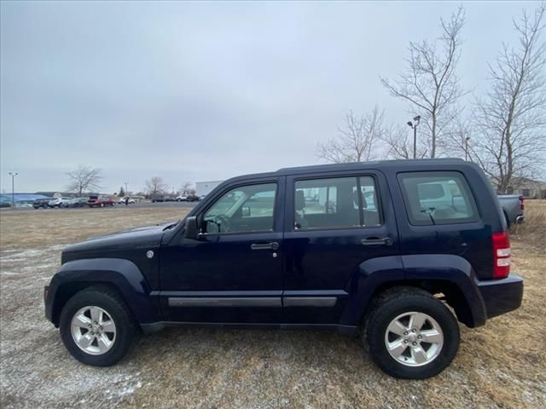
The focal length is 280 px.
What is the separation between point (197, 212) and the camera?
8.86 ft

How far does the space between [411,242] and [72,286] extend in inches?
131

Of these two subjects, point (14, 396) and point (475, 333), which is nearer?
point (14, 396)

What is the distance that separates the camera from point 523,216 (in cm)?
828

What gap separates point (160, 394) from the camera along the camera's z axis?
2.31 metres

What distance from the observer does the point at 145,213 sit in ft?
82.5

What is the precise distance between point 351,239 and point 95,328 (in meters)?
2.61

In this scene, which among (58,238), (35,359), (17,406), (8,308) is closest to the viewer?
(17,406)

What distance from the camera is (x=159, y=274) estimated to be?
8.73 feet

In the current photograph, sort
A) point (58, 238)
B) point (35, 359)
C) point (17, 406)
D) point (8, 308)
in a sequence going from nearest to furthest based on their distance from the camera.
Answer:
point (17, 406)
point (35, 359)
point (8, 308)
point (58, 238)

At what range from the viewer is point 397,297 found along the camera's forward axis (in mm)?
2391

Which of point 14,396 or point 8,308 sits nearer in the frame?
point 14,396

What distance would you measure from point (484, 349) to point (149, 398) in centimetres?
314

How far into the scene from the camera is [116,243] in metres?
2.76

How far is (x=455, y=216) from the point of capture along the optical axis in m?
2.42

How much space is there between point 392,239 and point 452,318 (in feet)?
2.72

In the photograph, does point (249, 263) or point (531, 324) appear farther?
point (531, 324)

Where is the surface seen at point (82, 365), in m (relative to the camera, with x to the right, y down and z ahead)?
(-1.89, 1.60, 2.73)

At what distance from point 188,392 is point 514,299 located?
9.61 feet

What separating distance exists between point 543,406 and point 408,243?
1467mm

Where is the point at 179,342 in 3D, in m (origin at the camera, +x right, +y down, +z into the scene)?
(-1.04, 1.53, 3.06)

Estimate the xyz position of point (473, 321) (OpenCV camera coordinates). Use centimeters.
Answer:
(175, 103, 241)

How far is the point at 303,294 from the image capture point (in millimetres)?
2508
